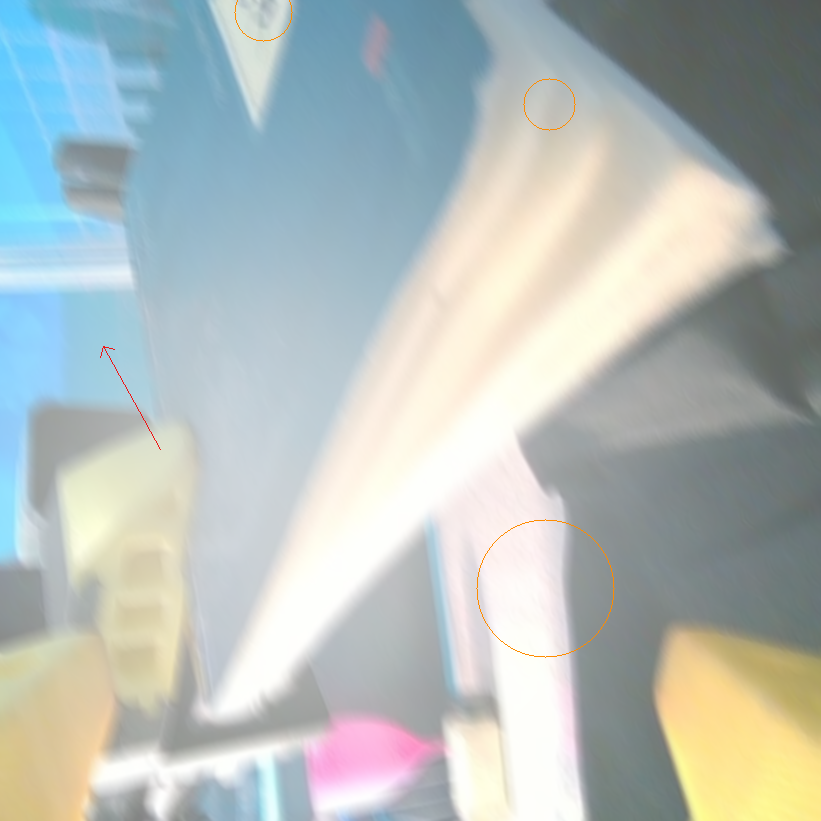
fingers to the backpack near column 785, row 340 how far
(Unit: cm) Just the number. 15.4
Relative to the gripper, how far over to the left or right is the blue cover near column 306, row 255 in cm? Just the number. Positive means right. -1.2
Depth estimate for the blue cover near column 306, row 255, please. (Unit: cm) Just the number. 9.8
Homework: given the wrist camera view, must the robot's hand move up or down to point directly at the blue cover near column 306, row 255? up
